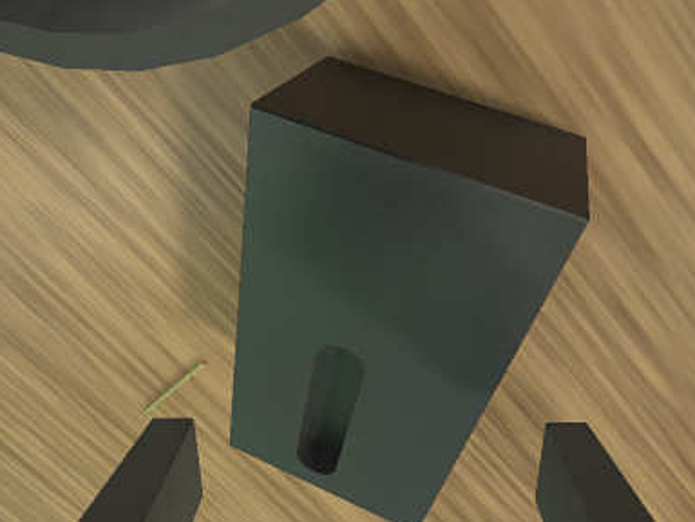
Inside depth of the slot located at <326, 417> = 0.8 cm
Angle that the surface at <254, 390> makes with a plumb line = 90°
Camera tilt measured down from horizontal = 48°
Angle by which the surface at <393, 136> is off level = 90°
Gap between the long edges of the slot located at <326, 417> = 1.3 cm
